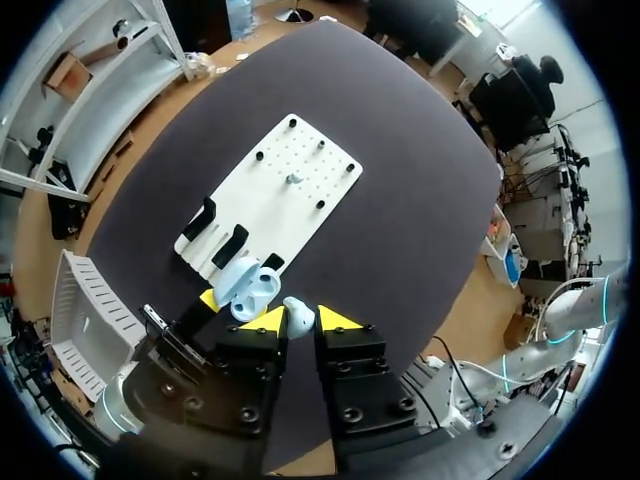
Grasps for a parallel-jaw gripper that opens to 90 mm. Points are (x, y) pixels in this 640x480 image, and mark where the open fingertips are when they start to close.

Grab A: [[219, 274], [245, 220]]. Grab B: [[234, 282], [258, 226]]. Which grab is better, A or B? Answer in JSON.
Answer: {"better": "A", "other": "slips"}

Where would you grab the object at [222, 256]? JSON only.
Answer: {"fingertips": [[222, 238], [244, 257]]}

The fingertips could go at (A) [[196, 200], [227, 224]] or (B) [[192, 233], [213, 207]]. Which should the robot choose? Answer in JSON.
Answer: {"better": "A", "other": "too_narrow"}

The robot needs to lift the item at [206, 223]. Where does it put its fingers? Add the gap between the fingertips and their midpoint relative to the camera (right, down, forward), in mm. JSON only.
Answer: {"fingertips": [[194, 212], [213, 230]], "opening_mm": 43, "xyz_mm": [-153, -18, 287]}

